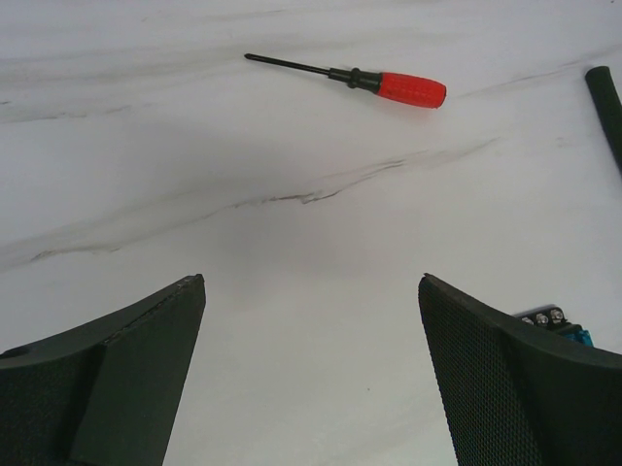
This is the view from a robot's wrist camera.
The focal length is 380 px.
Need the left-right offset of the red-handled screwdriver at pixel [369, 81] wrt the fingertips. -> Right 5.4 centimeters
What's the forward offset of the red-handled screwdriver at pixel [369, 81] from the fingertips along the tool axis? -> 21.1 centimeters
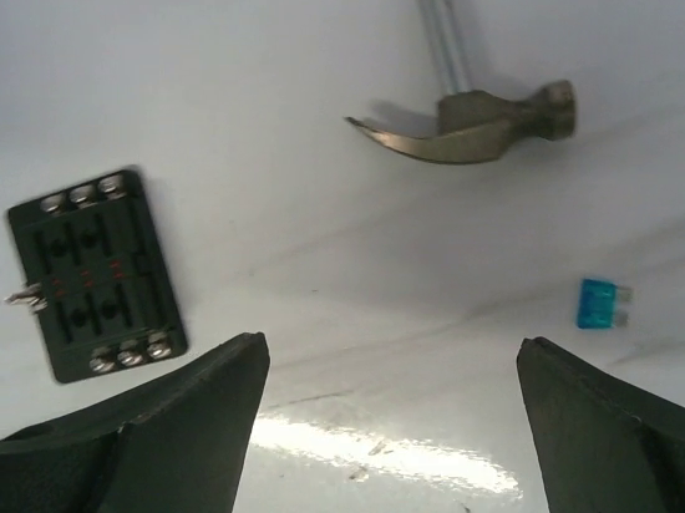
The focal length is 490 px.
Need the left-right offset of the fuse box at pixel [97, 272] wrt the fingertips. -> Left 12.0 centimeters
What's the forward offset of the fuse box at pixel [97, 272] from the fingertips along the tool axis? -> 5.1 centimeters
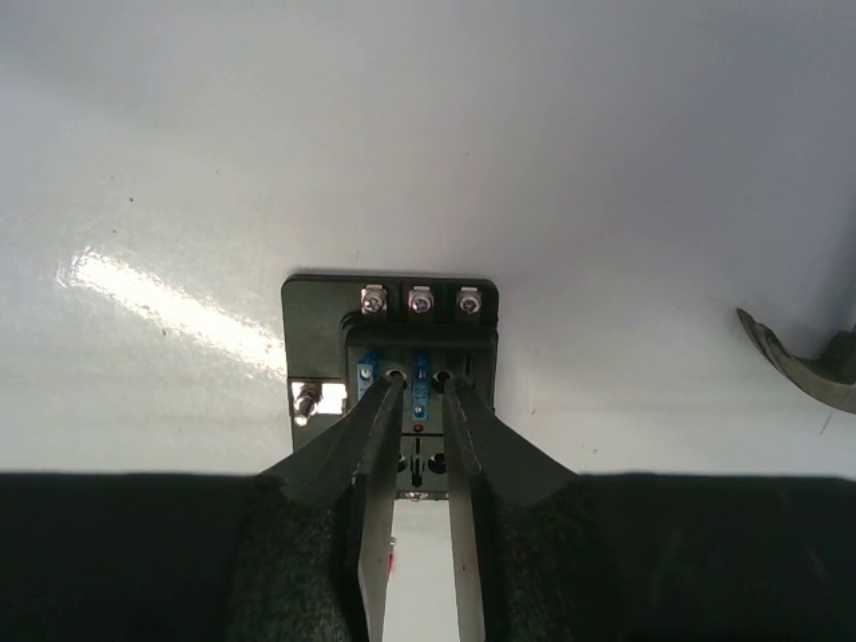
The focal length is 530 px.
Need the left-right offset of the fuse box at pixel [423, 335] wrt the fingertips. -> Right 0.3 centimeters
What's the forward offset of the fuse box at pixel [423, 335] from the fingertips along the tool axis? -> 1.9 centimeters
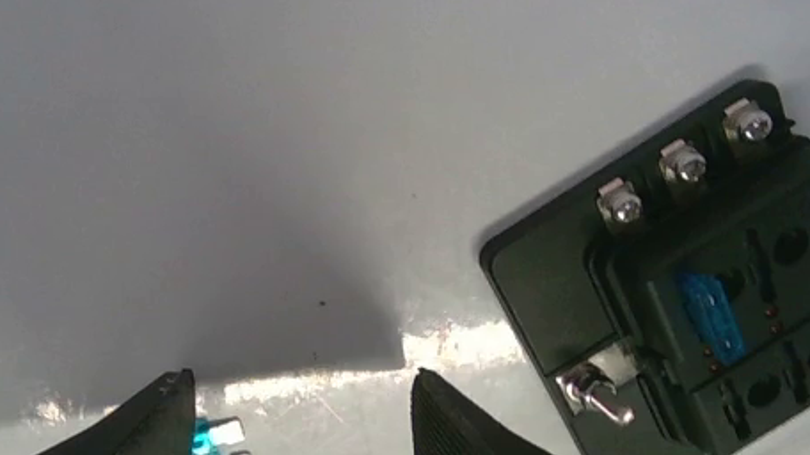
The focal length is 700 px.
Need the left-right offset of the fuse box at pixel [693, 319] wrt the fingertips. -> Right 8.5 centimeters
